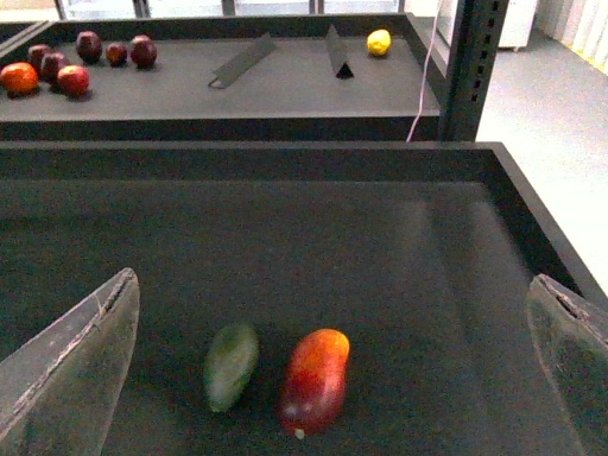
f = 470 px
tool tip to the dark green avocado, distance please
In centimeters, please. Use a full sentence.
The Euclidean distance from the gripper fingertips to the dark green avocado is 43.2 centimeters.
